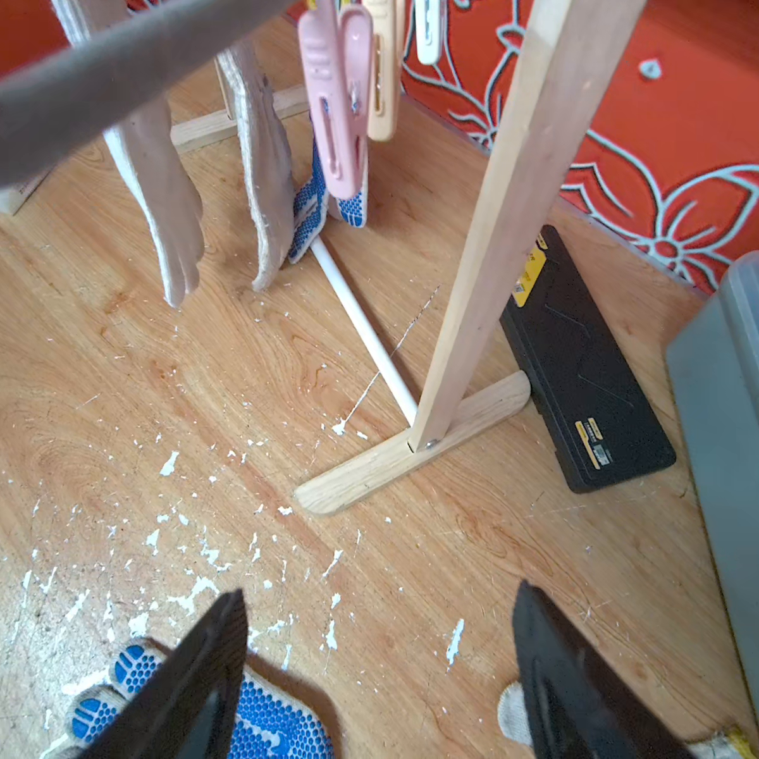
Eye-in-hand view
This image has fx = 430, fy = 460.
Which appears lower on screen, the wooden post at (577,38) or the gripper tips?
The gripper tips.
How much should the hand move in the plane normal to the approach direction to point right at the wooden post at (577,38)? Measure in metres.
Right by 0.050m; up by 0.111m.
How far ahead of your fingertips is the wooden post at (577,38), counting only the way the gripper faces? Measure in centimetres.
7.2cm.
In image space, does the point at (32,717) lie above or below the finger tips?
Below.
